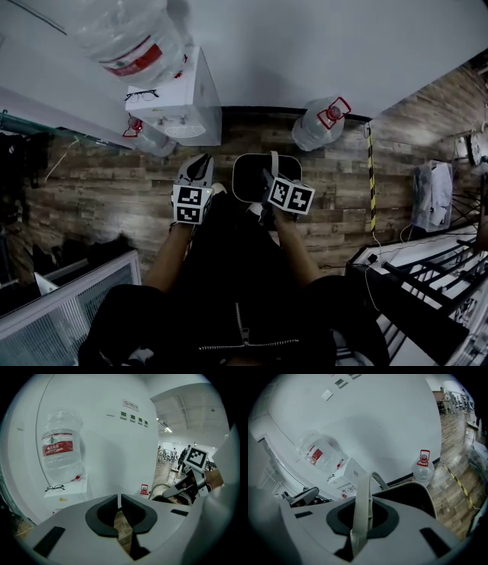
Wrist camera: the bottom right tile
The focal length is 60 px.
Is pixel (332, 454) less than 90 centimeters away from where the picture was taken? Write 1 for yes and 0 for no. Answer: 1
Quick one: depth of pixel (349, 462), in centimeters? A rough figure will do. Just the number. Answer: 53
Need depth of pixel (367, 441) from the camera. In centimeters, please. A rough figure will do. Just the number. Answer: 49
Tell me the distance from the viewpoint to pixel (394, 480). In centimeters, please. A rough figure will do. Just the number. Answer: 87
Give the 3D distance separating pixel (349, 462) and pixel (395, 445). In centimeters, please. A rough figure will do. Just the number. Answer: 47
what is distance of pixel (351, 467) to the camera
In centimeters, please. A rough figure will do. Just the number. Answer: 52
